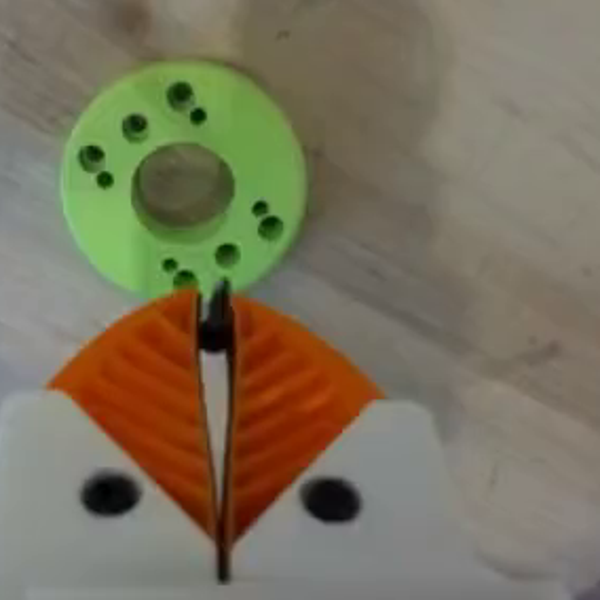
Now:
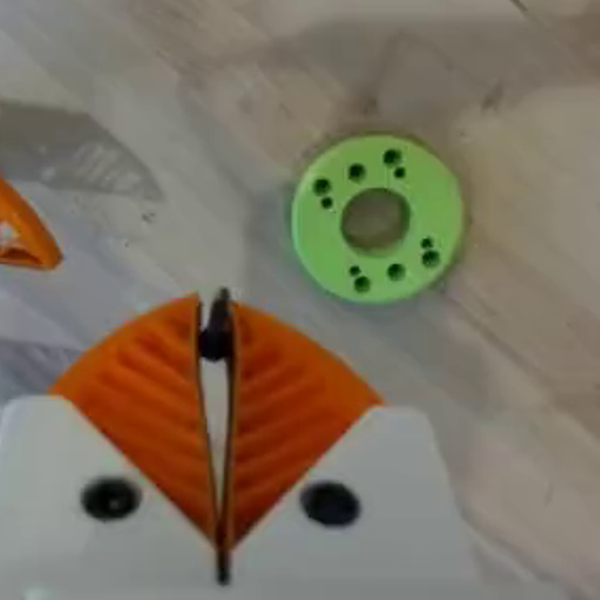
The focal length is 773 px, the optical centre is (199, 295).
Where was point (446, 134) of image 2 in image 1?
[259, 37]
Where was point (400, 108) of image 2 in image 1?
[183, 13]
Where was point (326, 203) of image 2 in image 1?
[104, 181]
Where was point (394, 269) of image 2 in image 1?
[223, 252]
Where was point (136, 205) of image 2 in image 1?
out of view
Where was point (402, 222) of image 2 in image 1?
[221, 183]
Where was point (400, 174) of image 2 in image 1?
[199, 117]
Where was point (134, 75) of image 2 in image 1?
out of view
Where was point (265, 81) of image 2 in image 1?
out of view
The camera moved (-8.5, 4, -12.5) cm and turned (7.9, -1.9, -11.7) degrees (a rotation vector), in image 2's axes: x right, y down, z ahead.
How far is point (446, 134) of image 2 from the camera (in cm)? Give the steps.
In image 1: (259, 37)
Lens distortion: small
With the camera's turn undone = (259, 37) rotated by (-7.9, 1.9, 11.7) degrees = (321, 169)
Parallax in x = 321 - 446 = -125 px
Pixels from centre = 321 - 199 = 122 px
Depth = (focal length · move right - pixels from centre · move ahead) / parallax = (773 · (-8.5) - 122 · (-12.5)) / (-125) = (-6570.5 - (-1525)) / (-125) = -5045.5 / (-125) = 40.4 cm
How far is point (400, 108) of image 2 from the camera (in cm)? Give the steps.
In image 1: (183, 13)
Lens distortion: small
With the camera's turn undone = (183, 13) rotated by (-7.9, 1.9, 11.7) degrees = (253, 133)
Parallax in x = 253 - 400 = -147 px
Pixels from centre = 253 - 199 = 54 px
Depth = (focal length · move right - pixels from centre · move ahead) / parallax = (773 · (-8.5) - 54 · (-12.5)) / (-147) = (-6570.5 - (-675)) / (-147) = -5895.5 / (-147) = 40.1 cm
